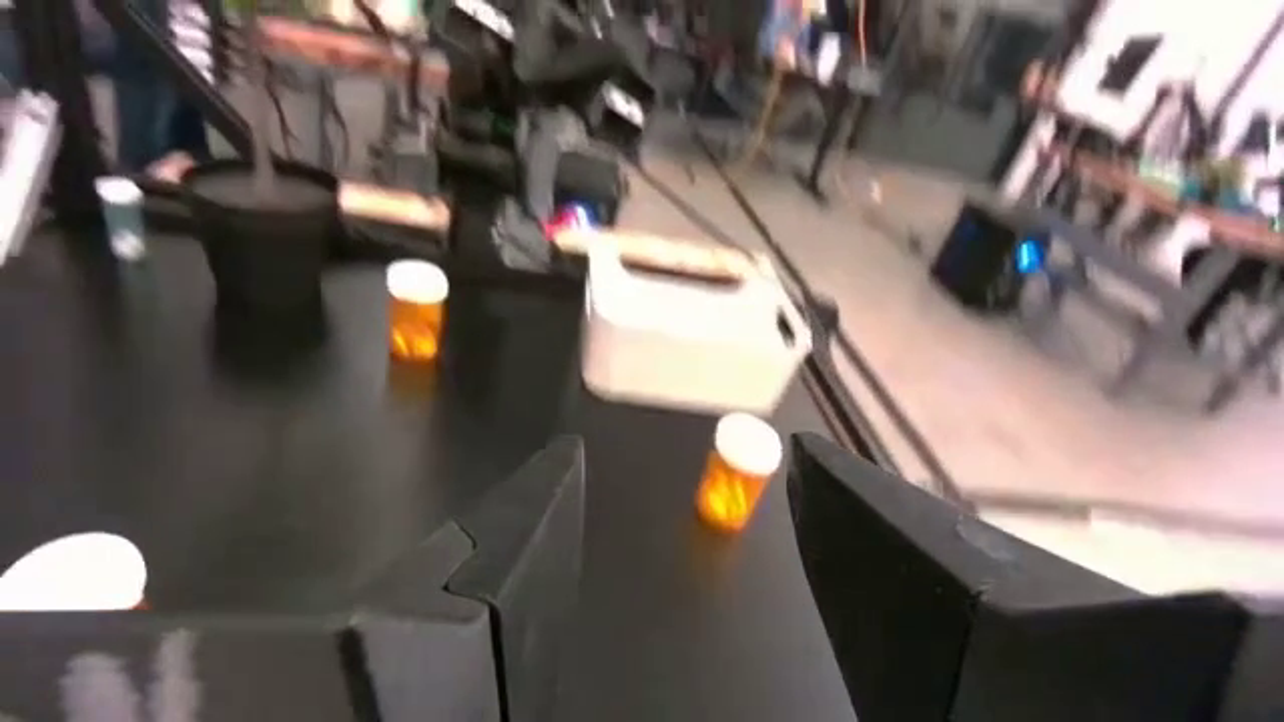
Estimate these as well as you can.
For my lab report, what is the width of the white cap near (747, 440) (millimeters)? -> Approximately 52 millimeters.
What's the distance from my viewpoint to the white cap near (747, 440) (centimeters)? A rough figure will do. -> That's 45 centimeters.
